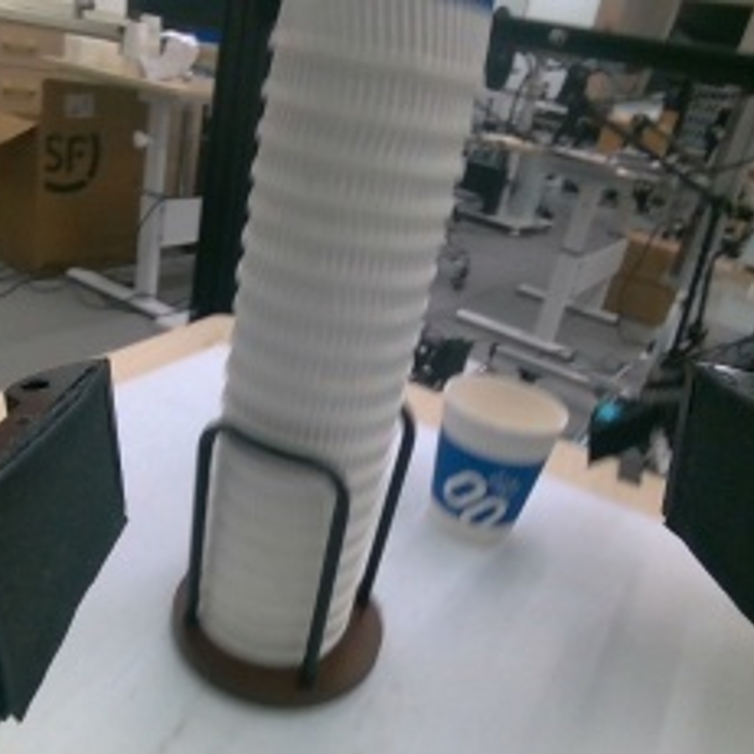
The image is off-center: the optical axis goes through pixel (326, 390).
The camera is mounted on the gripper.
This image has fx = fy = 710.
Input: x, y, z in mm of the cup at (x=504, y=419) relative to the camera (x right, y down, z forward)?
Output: [108, 19, 434]
